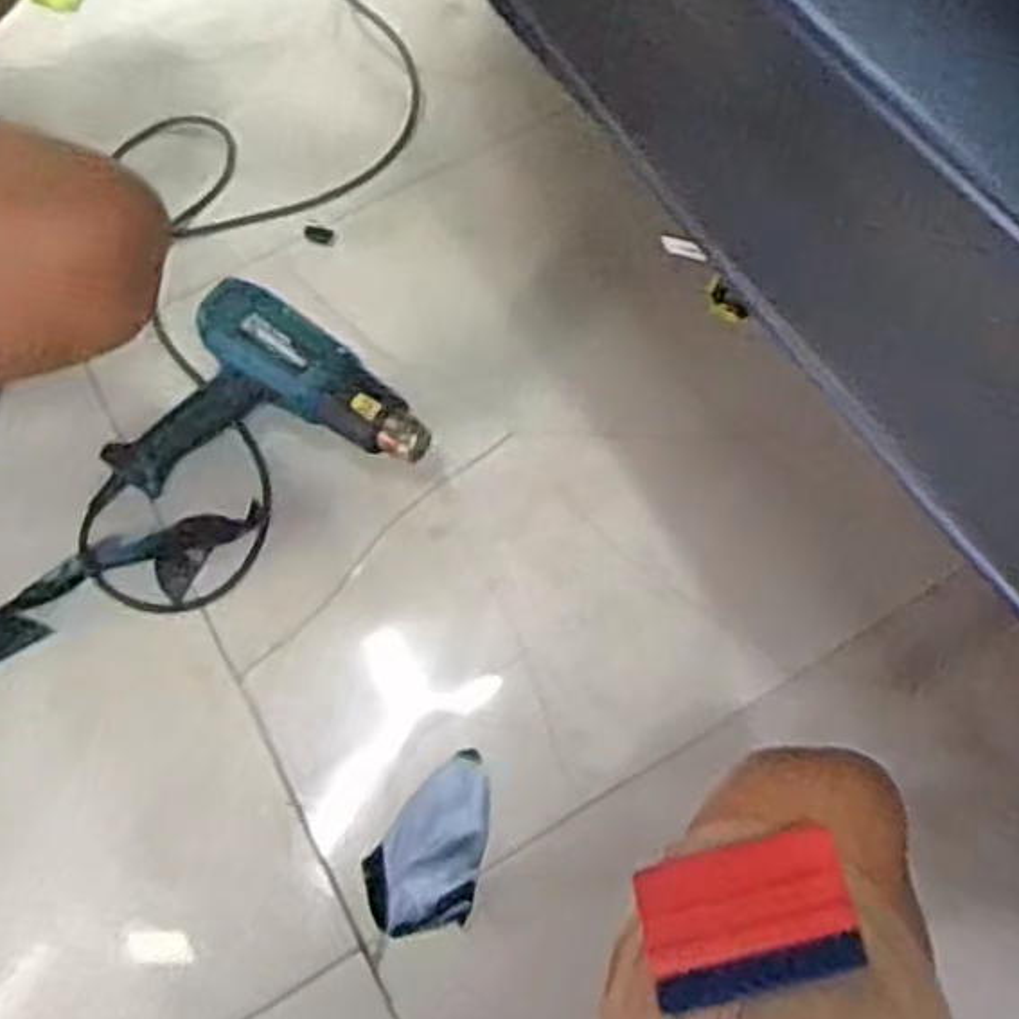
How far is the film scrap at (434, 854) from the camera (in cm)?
90.2
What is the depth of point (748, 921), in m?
0.57
